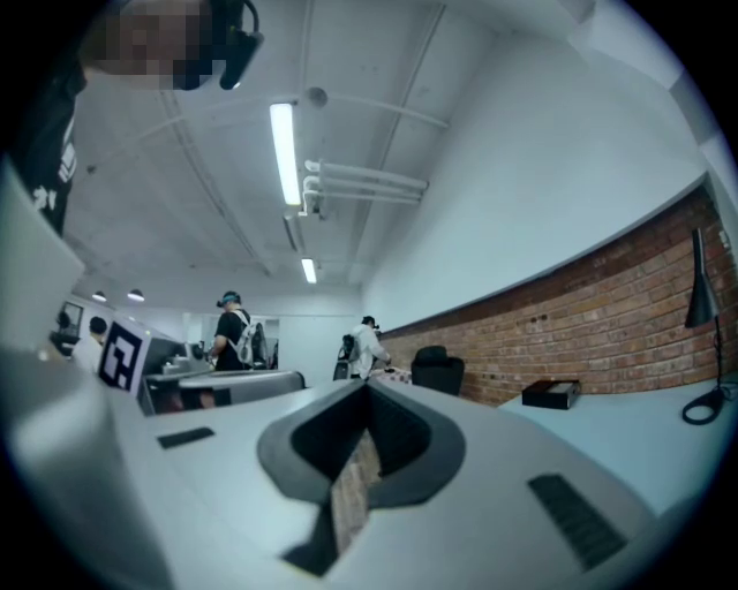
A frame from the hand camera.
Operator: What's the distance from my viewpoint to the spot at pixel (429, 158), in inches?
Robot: About 61.5in from the camera.
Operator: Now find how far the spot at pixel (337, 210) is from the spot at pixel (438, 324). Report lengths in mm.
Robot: That's roughly 2262mm.
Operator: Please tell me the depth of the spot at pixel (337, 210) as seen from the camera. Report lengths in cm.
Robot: Around 260.0cm.
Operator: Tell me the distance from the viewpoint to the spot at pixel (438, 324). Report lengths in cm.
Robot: Depth: 172.3cm.
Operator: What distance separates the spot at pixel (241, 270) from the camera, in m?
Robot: I'd say 4.551m.
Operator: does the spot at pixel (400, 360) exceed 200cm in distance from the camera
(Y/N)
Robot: Y.
